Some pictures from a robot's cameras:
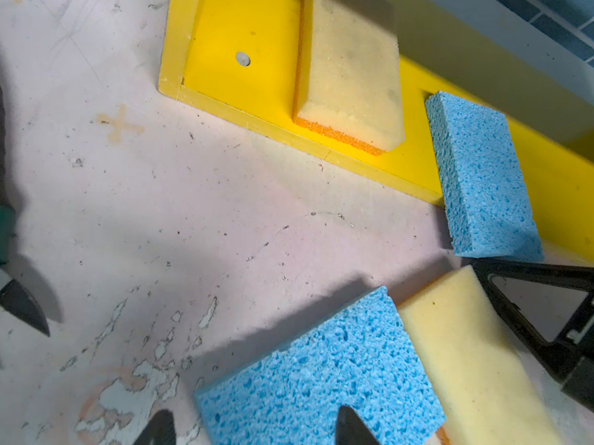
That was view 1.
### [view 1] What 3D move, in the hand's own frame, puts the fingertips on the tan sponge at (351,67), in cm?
6.6 centimetres right, 8.6 centimetres up, 16.3 centimetres forward

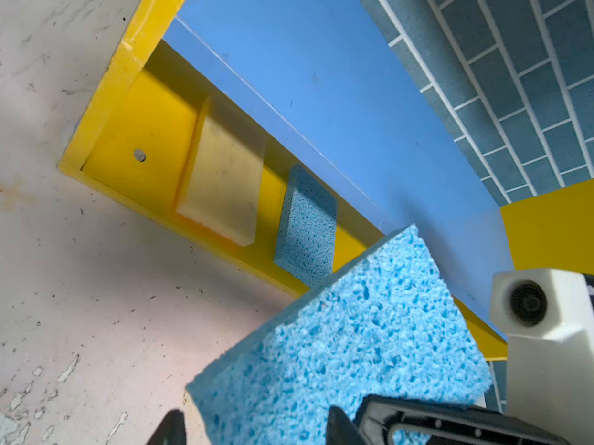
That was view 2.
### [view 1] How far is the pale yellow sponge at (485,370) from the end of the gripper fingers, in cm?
approximately 17.5 centimetres

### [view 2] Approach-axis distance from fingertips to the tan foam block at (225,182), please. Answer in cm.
approximately 19.8 centimetres

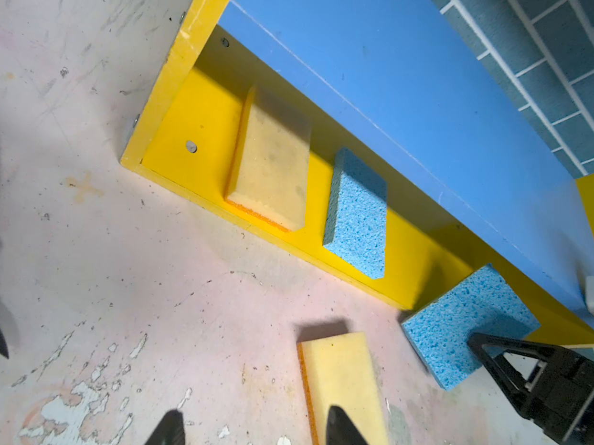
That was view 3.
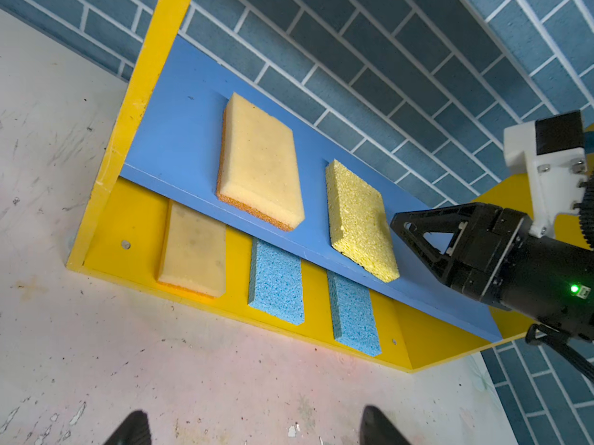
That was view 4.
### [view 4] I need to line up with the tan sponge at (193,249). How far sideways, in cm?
5.9 centimetres left

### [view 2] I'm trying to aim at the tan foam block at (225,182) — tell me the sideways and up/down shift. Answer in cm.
1.9 centimetres left, 0.4 centimetres up

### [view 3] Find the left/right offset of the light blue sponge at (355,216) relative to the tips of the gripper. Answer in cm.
11.1 centimetres right

